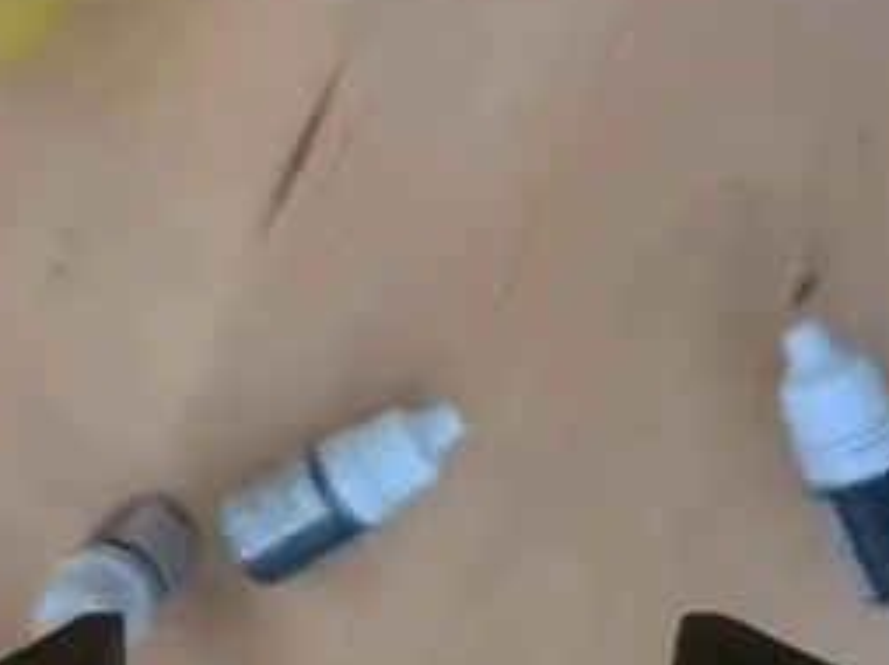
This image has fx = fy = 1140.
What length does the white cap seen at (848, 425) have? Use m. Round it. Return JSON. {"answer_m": 0.03}
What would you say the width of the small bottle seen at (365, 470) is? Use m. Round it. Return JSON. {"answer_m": 0.02}
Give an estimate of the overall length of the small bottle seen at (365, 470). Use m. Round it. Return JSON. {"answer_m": 0.05}
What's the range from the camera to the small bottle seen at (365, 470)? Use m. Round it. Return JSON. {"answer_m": 0.20}
